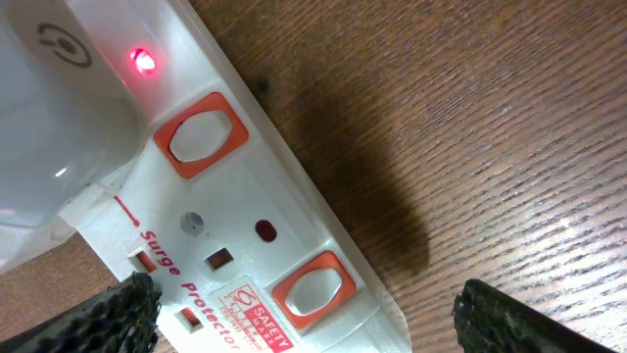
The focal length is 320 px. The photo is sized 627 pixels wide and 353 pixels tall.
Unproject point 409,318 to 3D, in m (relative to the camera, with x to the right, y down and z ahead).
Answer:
(0.037, 0.054, 0.119)

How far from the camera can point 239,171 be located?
9.0cm

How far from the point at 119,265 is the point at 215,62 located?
0.230ft

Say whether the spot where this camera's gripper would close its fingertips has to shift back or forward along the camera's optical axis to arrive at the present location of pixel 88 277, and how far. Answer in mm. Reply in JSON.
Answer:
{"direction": "forward", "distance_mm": 45}

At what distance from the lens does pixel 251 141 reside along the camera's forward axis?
0.294ft

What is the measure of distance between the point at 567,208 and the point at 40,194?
0.14 metres

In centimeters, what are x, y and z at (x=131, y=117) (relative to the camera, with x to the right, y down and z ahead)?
(-3.9, -1.3, 6.9)

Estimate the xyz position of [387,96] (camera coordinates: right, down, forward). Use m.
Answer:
(0.024, -0.024, 0.099)

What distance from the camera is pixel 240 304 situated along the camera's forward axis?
98mm

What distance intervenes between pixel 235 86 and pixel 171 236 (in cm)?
4.8

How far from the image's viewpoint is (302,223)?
93 mm

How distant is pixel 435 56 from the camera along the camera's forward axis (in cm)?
9.4

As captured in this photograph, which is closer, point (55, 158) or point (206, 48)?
point (55, 158)

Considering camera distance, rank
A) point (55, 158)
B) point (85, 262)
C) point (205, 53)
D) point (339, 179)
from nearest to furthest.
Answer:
point (55, 158) → point (205, 53) → point (339, 179) → point (85, 262)

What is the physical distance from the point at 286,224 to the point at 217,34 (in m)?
0.06

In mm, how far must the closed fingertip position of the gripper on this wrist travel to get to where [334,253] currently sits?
14

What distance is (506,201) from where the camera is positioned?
0.10 metres

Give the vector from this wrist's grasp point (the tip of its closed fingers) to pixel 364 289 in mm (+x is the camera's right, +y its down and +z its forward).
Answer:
(17, 0, 1)

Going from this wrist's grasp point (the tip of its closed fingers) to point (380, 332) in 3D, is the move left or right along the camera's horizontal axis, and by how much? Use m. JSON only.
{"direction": "right", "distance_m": 0.022}

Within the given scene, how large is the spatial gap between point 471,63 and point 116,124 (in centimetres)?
9.5

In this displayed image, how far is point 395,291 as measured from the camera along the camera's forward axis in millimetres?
116

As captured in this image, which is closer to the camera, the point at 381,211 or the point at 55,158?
the point at 55,158

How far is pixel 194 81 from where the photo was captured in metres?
0.09

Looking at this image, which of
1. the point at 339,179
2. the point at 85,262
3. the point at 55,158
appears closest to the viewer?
the point at 55,158

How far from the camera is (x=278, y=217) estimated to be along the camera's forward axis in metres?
0.09

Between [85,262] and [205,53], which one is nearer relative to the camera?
[205,53]

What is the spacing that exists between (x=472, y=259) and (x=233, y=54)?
10.6 cm
